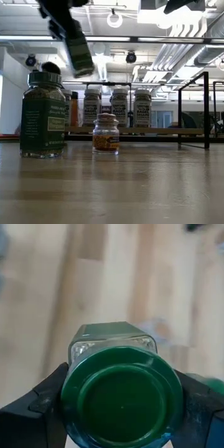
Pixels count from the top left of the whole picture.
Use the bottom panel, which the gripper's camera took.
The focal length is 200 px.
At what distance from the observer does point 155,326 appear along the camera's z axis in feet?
0.92

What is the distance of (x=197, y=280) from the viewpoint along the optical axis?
0.37 meters

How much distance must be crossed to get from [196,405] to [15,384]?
24.7 cm

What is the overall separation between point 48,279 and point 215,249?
1.019 feet

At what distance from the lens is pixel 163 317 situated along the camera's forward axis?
0.35 metres

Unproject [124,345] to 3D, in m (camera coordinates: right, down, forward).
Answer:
(0.004, 0.004, 0.074)

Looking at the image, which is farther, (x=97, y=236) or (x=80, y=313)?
(x=97, y=236)

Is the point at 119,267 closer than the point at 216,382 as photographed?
No

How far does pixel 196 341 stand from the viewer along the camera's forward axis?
35.0 cm

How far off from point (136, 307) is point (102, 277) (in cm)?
7.8

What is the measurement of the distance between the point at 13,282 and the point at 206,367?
33.1 centimetres

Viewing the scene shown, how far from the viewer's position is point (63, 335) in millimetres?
319

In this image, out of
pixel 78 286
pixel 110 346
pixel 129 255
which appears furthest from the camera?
pixel 129 255

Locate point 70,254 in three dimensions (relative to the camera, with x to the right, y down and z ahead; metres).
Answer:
(-0.072, -0.140, 0.345)

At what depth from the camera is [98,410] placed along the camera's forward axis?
0.07 m

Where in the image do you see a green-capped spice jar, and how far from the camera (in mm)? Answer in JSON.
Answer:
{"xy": [119, 395], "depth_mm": 73}

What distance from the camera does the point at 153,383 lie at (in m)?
0.07

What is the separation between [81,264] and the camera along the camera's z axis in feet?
1.13
